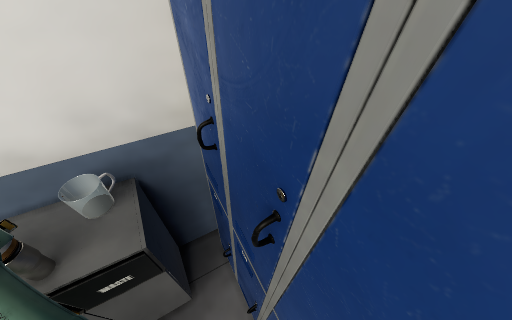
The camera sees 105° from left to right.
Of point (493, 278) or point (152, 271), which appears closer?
point (493, 278)

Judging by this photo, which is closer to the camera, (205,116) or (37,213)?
(205,116)

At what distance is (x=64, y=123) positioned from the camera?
2.256ft

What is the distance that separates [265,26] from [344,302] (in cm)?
31.0

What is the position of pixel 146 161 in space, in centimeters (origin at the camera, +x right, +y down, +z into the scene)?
(-52.4, 0.7, 94.5)

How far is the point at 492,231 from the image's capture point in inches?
3.63

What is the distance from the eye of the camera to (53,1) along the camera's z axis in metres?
0.51

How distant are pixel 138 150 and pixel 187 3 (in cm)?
69.9

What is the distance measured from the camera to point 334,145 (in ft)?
0.53

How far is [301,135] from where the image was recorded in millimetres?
196

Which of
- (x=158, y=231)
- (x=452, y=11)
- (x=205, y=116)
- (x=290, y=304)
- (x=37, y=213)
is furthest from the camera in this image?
(x=158, y=231)

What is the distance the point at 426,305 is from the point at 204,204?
137.6 cm

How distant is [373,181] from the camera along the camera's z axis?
0.460 feet

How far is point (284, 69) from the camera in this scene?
7.34 inches

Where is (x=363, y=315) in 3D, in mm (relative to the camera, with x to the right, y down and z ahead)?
(111, 160, 204)

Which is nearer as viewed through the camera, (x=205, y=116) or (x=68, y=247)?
(x=205, y=116)

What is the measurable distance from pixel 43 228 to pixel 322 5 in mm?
1150

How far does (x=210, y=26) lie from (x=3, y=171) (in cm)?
93.0

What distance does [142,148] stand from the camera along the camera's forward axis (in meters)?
0.89

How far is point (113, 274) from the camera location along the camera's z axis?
0.72 metres

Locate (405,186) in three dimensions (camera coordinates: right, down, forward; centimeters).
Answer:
(9.2, 1.6, 12.1)

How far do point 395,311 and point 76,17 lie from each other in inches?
34.86

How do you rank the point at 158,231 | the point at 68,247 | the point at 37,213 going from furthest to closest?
the point at 158,231
the point at 37,213
the point at 68,247
